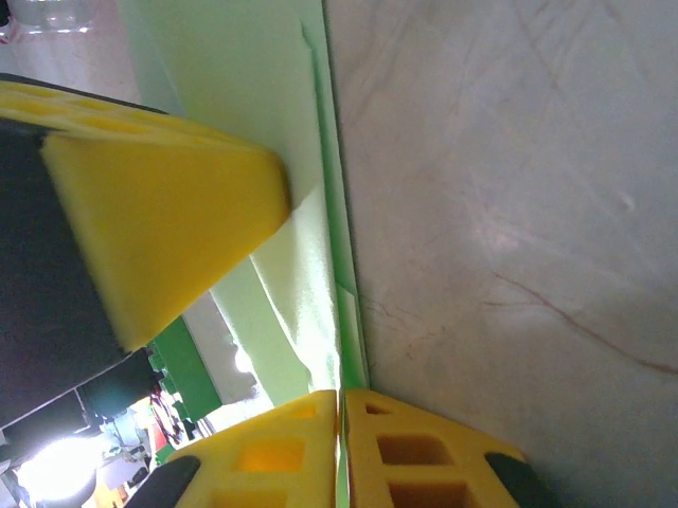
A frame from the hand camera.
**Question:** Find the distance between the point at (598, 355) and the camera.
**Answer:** That's 4.7 centimeters.

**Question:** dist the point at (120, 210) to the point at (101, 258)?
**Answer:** Best guess: 0.8 centimeters.

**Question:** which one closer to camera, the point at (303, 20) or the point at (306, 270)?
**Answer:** It's the point at (303, 20).

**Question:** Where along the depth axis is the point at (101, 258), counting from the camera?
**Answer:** Maybe 6.0 centimeters.

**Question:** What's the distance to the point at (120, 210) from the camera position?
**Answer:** 6.0 centimeters.

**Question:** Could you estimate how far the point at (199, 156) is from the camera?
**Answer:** It's about 6.7 centimeters away.

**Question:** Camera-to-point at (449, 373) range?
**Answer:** The point at (449, 373) sits about 6.9 centimeters away.

